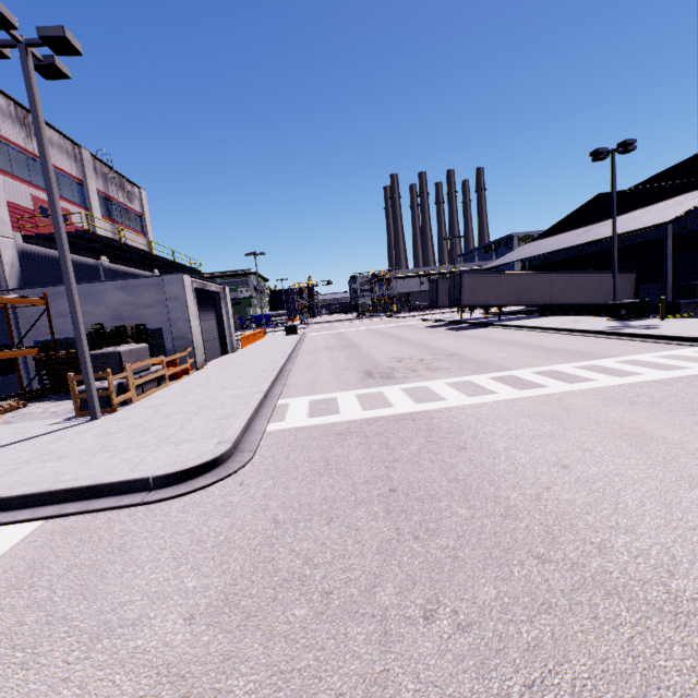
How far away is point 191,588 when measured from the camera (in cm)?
353

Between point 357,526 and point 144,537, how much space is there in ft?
9.01

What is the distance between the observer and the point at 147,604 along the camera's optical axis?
338 centimetres

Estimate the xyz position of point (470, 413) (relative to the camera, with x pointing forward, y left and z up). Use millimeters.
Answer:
(7820, -2725, -1454)

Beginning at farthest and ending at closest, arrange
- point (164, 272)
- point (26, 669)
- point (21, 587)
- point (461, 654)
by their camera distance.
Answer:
point (164, 272) > point (21, 587) > point (26, 669) > point (461, 654)

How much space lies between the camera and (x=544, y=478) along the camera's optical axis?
4.86 meters

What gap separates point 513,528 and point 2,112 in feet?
90.0

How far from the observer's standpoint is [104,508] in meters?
5.23

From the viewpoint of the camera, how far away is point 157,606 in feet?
11.0

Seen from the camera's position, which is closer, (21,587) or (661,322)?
(21,587)

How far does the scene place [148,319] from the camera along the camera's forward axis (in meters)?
17.4

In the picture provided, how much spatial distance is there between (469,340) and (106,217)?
88.7ft

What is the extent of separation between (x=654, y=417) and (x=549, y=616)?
18.5ft

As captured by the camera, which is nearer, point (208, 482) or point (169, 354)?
point (208, 482)

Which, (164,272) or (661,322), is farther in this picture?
(164,272)

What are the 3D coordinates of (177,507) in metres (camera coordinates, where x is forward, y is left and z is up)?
(5.12, 2.52, -2.33)

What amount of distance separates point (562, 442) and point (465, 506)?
266 cm

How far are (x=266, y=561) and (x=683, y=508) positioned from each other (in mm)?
4695

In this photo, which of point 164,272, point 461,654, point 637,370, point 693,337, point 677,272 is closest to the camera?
point 461,654

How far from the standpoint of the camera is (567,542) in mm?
3605

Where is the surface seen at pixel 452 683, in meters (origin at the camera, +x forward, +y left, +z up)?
(2.41, -0.71, -2.30)

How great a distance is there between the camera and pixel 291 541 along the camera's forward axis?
4086 mm

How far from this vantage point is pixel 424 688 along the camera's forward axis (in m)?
2.39
